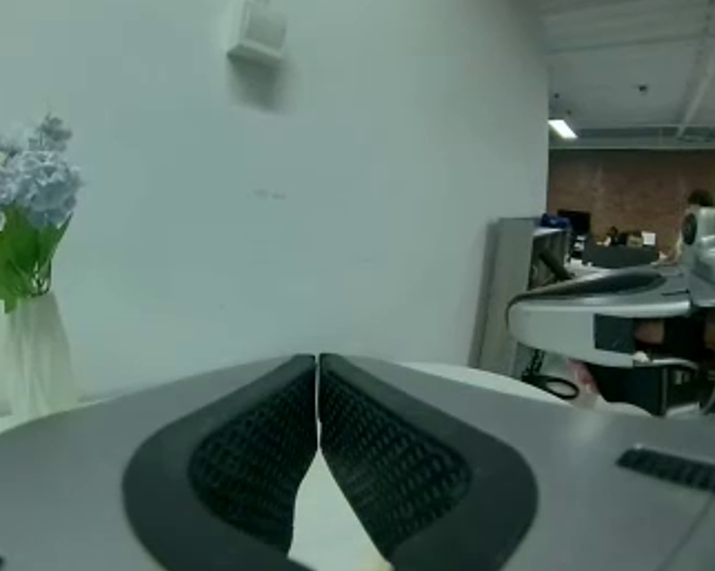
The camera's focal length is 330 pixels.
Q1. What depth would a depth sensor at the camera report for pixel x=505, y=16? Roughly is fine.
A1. I'd estimate 115 centimetres.

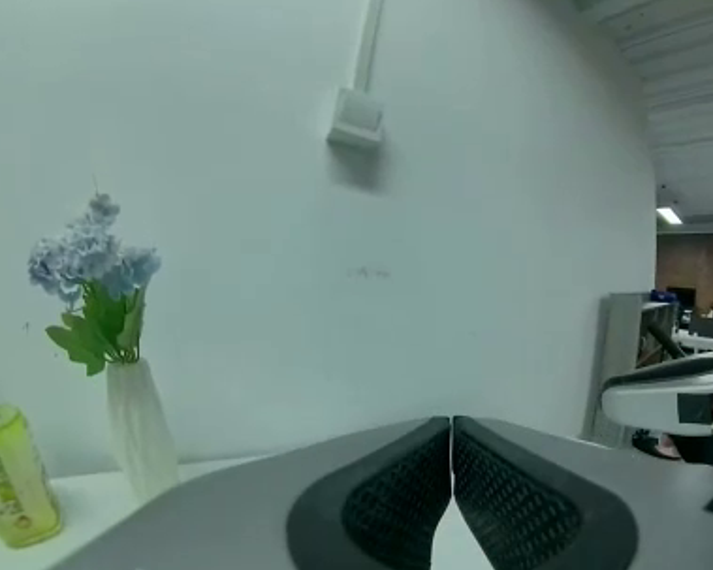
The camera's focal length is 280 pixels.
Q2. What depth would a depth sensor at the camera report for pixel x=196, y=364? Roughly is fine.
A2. I'd estimate 45 centimetres.

